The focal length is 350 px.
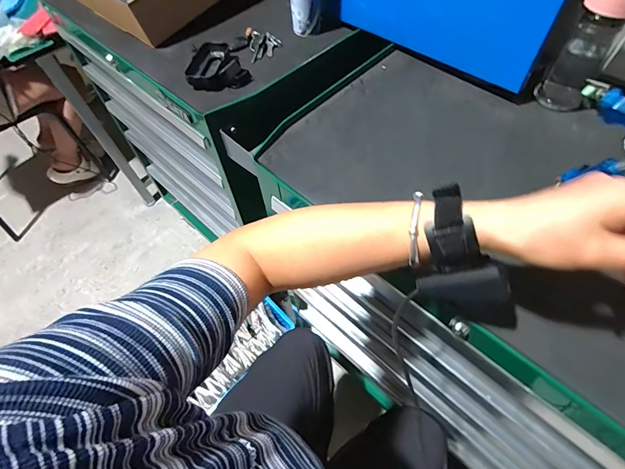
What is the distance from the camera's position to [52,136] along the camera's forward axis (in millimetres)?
1624

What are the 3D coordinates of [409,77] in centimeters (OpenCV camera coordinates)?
(16.2, -26.2, 58.0)

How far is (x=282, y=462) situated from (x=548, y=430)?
0.342 meters

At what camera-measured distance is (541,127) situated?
48.7 centimetres

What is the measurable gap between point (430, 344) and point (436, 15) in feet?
2.038

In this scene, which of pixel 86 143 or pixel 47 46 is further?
pixel 86 143

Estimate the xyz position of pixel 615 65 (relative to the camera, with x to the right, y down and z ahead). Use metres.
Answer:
(0.480, -0.267, 0.550)

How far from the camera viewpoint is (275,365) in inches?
27.48

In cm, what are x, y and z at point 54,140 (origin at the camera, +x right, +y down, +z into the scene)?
(-123.5, -44.9, 165.8)

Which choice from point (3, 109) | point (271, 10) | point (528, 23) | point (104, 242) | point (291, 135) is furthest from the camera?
point (104, 242)

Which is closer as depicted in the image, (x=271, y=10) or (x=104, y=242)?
(x=271, y=10)

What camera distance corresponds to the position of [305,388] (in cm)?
68.5

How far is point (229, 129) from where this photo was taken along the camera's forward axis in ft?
1.828

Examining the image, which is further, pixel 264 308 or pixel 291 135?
pixel 264 308

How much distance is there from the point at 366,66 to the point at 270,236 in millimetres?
430

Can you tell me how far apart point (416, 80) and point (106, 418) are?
1.955 ft

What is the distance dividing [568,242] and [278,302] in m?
1.091

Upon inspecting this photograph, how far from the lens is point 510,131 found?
1.594ft

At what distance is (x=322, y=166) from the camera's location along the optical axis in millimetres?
461

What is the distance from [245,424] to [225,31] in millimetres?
691

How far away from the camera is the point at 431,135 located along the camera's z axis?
485mm

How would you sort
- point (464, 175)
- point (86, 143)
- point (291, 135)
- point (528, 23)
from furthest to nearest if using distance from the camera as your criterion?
point (86, 143) → point (528, 23) → point (291, 135) → point (464, 175)

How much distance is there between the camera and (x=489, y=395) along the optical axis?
1.472 ft
